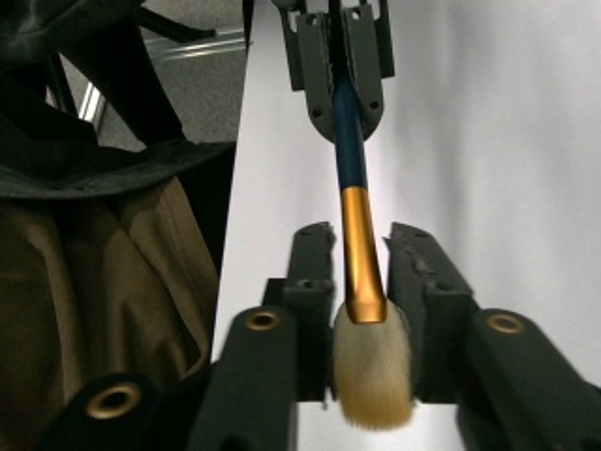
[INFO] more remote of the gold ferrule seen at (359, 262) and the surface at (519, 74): The surface at (519, 74).
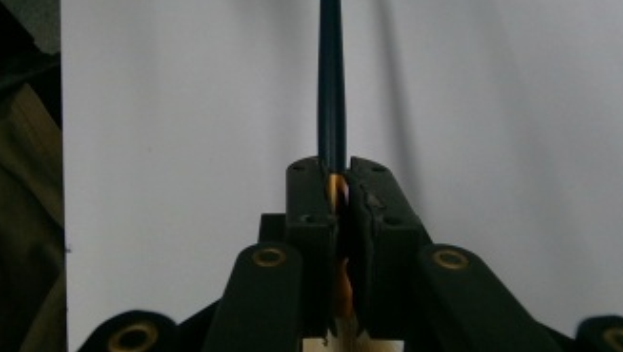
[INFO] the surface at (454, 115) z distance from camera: 6.9 inches.
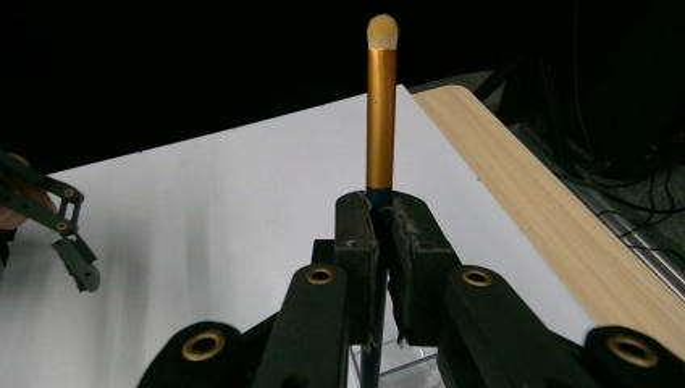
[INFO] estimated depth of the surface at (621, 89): 43.2 inches.
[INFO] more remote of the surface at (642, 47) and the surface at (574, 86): The surface at (574, 86).
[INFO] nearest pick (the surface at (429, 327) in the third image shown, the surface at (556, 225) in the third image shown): The surface at (429, 327) in the third image shown.
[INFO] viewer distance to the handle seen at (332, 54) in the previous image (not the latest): 4.1 inches.
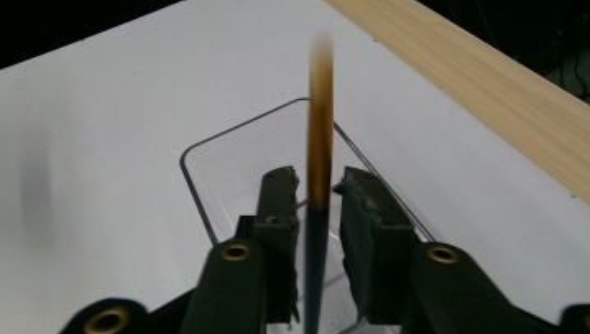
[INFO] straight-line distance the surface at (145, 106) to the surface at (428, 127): 9.4 inches.
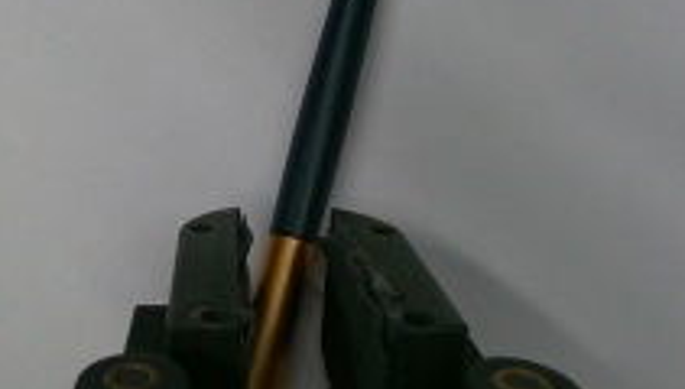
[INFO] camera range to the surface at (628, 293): 4.5 inches.
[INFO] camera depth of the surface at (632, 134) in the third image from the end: 45.0 inches.
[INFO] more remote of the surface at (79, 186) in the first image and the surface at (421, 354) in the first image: The surface at (79, 186) in the first image.
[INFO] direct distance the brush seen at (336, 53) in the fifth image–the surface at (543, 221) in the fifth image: 1.7 inches.
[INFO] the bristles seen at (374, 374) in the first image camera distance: 2.9 inches.
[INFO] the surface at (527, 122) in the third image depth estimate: 55.7 inches.
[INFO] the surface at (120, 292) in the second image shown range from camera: 6.9 inches.
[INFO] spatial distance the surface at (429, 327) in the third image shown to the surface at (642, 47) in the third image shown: 52.6 inches.
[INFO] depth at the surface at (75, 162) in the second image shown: 7.6 inches.
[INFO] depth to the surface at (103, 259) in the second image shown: 7.1 inches.
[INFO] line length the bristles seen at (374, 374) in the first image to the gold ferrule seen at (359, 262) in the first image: 0.9 inches.
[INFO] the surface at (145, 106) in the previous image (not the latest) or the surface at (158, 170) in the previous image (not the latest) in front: The surface at (158, 170) in the previous image (not the latest).
